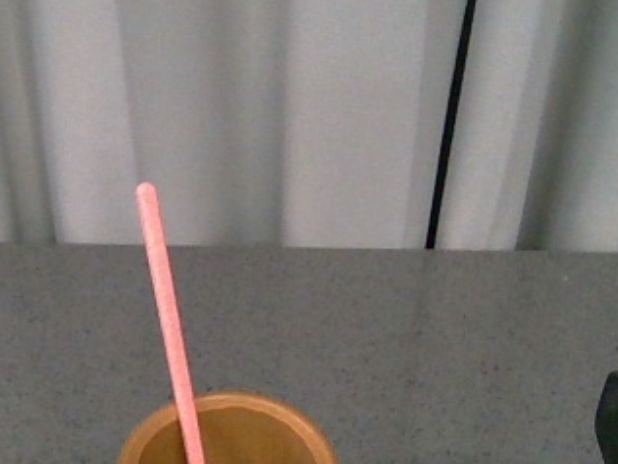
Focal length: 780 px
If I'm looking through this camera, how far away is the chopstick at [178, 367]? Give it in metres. about 0.303 metres
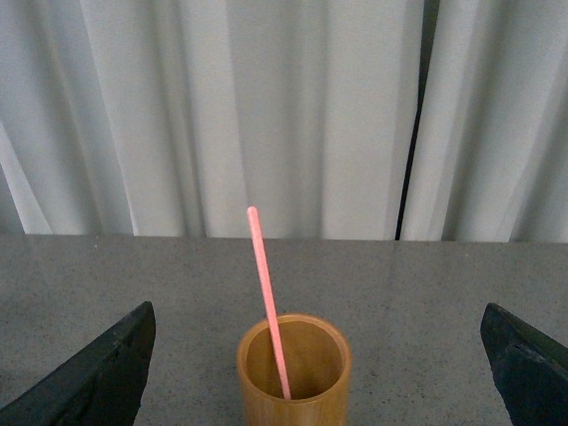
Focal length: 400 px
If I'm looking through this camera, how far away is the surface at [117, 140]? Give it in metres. about 0.573 metres
